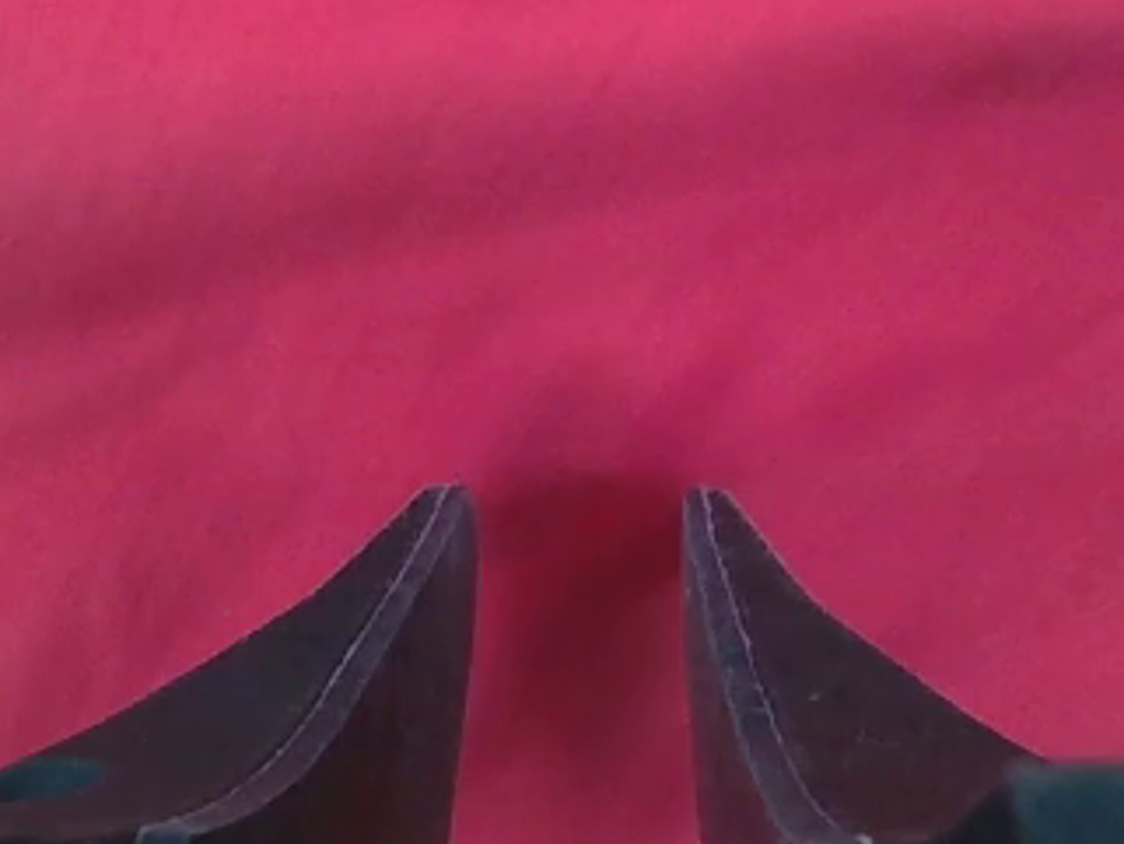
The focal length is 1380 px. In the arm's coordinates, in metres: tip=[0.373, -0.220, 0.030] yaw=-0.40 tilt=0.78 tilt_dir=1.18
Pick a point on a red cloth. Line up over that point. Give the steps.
Red cloth: pixel (1024, 36)
Spot straight below the gripper: (580, 502)
Error right in the picture ≈ 0.049 m
Error up in the picture ≈ 0.052 m
Picture right, in the arm's axes = (cos(yaw), sin(yaw)) = (cos(-0.40), sin(-0.40)) = (0.921, -0.389)
Picture up, in the arm's axes = (-sin(yaw), cos(yaw)) = (0.389, 0.921)
Move = error right × picture right + error up × picture up = 0.049 × (0.921, -0.389) + 0.052 × (0.389, 0.921) = (0.065, 0.029) m
Target = tip + move = (0.373, -0.220) + (0.065, 0.029) = (0.438, -0.191) m
Length of the move = √(0.065² + 0.029²) = 0.071 m
Lined up to begin with (within 0.02 m)? 0.071 ≥ 0.02, so no
